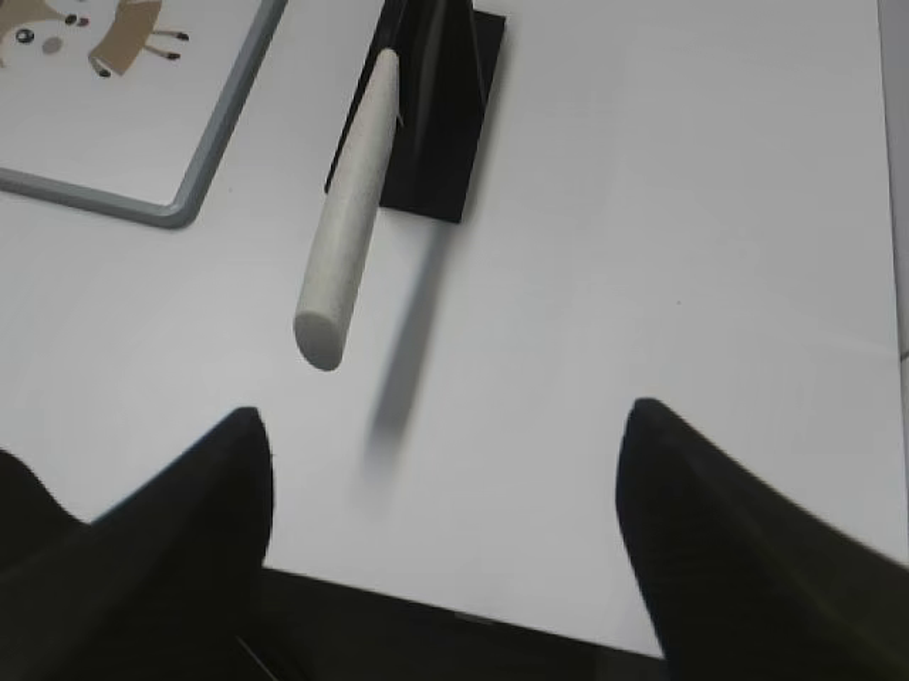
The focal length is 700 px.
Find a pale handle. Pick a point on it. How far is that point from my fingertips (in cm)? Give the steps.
Where the fingertips would meet: pixel (450, 459), depth ~ 12.1 cm
Pale handle: pixel (338, 251), depth ~ 24.7 cm
Ahead = object depth - fingertip depth = 24.7 - 12.1 = 12.6 cm
Right of the fingertips ~ -4.1 cm
Down from the fingertips ~ -4.7 cm
Total distance = sqrt(ahead**2 + right**2 + down**2) = sqrt(12.6**2 + (-4.1)**2 + (-4.7)**2) = 14.1 cm
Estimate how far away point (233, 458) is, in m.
0.100
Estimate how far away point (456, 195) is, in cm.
38.7
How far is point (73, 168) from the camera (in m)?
0.366
